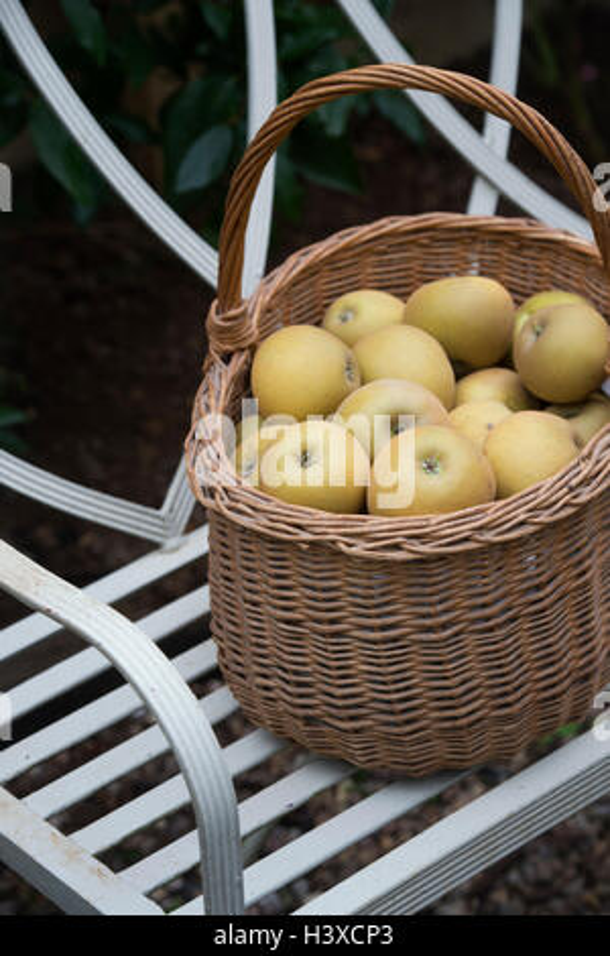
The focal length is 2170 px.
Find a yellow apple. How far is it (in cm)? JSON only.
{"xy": [430, 474], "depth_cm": 131.6}
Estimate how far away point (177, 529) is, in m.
1.572
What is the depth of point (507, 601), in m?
1.304
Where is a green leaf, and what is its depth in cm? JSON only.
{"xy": [64, 157], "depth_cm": 175.9}
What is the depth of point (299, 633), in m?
1.318
